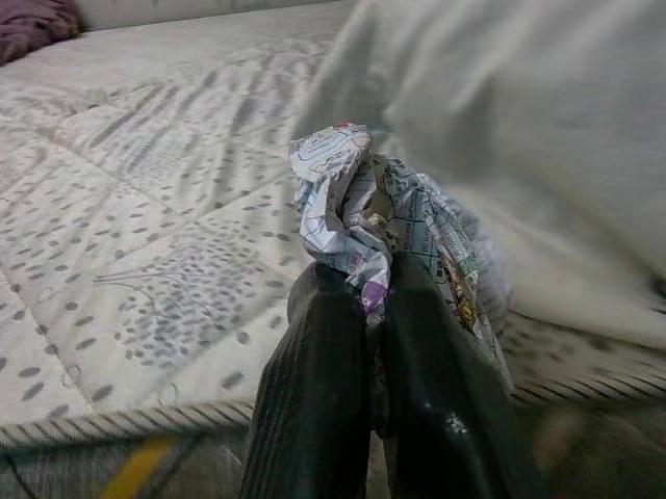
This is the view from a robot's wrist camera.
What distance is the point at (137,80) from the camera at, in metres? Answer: Maybe 0.645 m.
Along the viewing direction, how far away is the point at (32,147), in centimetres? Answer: Somewhere near 44.2 cm.
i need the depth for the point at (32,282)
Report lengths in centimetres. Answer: About 23.9 cm.
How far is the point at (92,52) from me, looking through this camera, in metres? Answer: It's about 0.917 m away.
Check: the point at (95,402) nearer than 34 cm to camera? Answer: yep
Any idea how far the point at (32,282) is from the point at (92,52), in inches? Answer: Straight line: 34.9 in.
